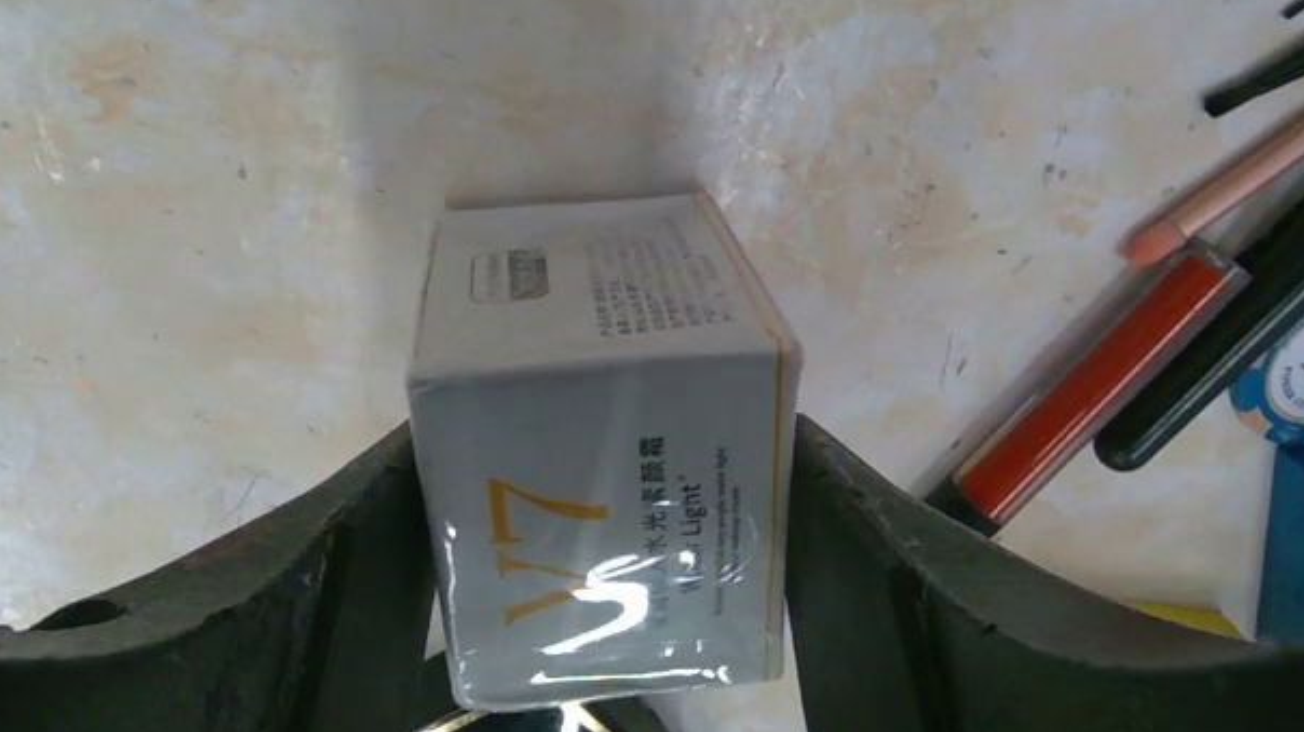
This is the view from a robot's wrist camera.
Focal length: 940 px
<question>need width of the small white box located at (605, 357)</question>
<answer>Just about 4.6cm.</answer>
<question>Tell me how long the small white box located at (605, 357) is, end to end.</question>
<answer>I make the small white box located at (605, 357) about 7.5cm.</answer>
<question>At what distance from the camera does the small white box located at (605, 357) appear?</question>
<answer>It's about 10.9cm away.</answer>
